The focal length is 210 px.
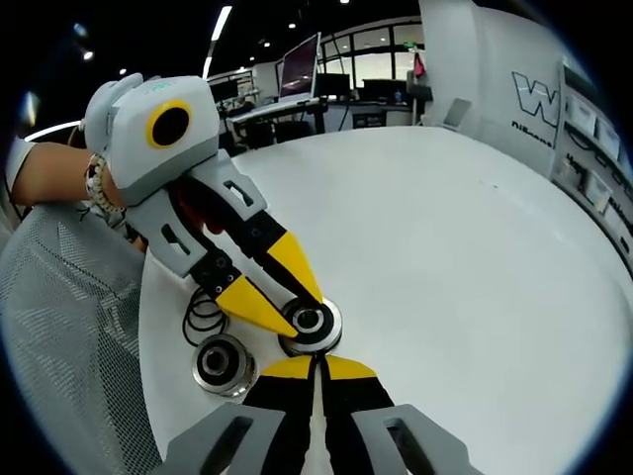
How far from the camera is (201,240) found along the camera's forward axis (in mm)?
109

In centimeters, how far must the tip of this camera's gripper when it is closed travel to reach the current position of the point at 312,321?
2.1

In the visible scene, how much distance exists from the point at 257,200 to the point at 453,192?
0.30 m

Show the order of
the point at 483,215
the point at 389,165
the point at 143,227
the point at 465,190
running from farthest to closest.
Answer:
the point at 389,165 > the point at 465,190 > the point at 483,215 > the point at 143,227

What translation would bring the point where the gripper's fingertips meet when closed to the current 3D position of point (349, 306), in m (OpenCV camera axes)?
(0.019, -0.021, 0.028)

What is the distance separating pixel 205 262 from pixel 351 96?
9.419 ft

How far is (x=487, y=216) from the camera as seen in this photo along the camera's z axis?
0.23 meters

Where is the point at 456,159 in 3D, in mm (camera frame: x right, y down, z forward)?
(345, -232, 407)

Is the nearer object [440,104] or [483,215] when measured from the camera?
[483,215]

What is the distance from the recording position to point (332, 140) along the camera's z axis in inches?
20.20

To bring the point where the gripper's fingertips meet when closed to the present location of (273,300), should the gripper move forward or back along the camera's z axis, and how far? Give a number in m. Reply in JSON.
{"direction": "forward", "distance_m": 0.036}

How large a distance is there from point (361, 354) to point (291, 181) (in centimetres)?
27.7

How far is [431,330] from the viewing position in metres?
0.13

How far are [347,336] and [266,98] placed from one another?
18.690 feet

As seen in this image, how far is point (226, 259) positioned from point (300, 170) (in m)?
0.29

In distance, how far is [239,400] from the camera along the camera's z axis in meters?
0.10

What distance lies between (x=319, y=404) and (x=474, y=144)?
3.142 feet

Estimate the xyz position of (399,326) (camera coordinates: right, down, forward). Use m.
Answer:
(0.057, 0.053, 0.136)

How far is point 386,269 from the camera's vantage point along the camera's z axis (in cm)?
17.6

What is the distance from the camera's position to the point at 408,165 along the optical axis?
357mm

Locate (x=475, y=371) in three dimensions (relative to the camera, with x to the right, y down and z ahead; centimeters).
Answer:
(11.0, 8.4, 9.8)

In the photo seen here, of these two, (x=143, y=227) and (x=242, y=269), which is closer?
(x=143, y=227)

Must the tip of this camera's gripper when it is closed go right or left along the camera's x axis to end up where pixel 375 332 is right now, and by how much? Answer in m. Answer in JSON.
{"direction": "right", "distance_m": 0.035}

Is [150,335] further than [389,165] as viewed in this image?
No

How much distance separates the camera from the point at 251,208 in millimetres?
128

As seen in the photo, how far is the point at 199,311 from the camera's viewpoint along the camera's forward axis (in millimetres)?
156

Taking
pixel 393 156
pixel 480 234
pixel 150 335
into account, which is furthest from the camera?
pixel 393 156
